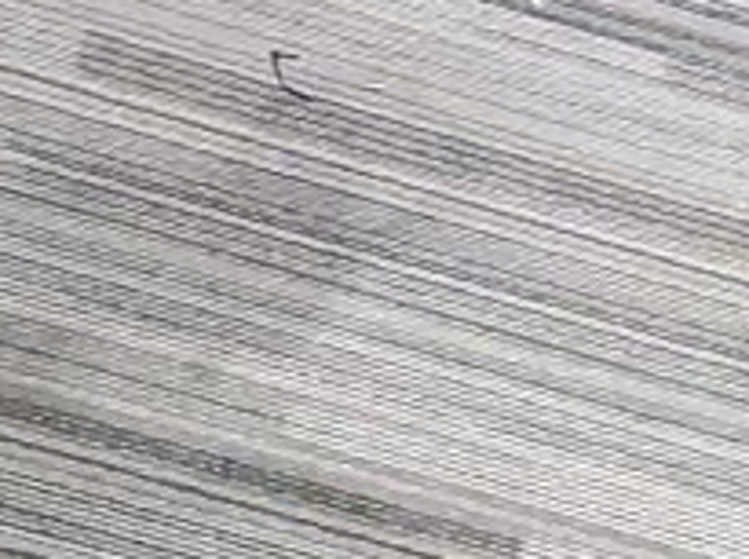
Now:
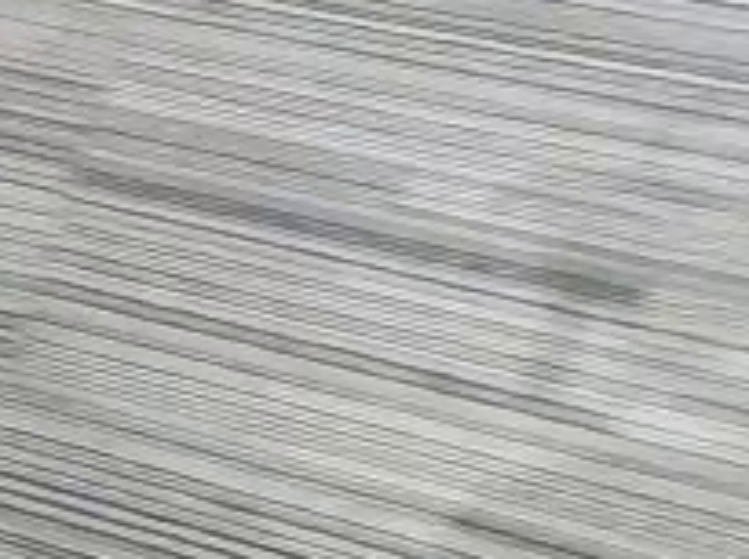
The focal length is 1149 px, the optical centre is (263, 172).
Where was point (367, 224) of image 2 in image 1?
[245, 456]
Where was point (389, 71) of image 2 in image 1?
[272, 281]
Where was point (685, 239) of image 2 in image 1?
[557, 486]
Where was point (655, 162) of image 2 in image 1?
[530, 401]
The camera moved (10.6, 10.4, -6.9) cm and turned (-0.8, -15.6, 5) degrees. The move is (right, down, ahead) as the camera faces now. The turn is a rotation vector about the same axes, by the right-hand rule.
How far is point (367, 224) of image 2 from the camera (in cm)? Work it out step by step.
Match in image 1: (245, 456)
Lens distortion: small
With the camera's turn undone = (245, 456) rotated by (0.8, 15.6, -5) degrees = (589, 436)
Disparity in x = 589 - 367 = 222 px
Pixels from centre = 589 - 263 = 326 px
Depth = (focal length * move right - pixels from centre * move ahead) / disparity = (1149 * 10.6 - 326 * (-6.9)) / 222 = (12179.4 - (-2249.4)) / 222 = 14428.8 / 222 = 65.0 cm
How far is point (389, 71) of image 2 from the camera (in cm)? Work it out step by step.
Match in image 1: (272, 281)
Lens distortion: small
With the camera's turn undone = (272, 281) rotated by (0.8, 15.6, -5) degrees = (602, 254)
Disparity in x = 602 - 389 = 213 px
Pixels from centre = 602 - 263 = 339 px
Depth = (focal length * move right - pixels from centre * move ahead) / disparity = (1149 * 10.6 - 339 * (-6.9)) / 213 = (12179.4 - (-2339.1)) / 213 = 14518.5 / 213 = 68.2 cm
